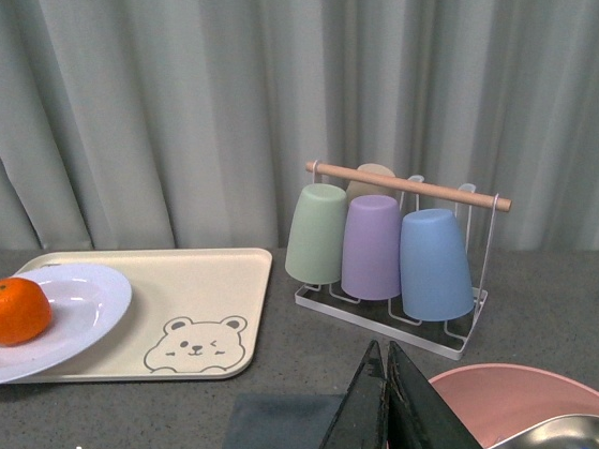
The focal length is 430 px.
* **the pink bowl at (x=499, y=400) offset from gripper (L/R):** 12 centimetres right.
* **fingertip-to-grey cloth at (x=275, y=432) lateral offset:** 7 centimetres left.
* **fingertip approach distance the pink bowl:** 16 centimetres.
* **the rack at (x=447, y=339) lateral displacement from the jaws:** 12 centimetres right.
* **the rack along-axis offset from the gripper tips:** 31 centimetres.
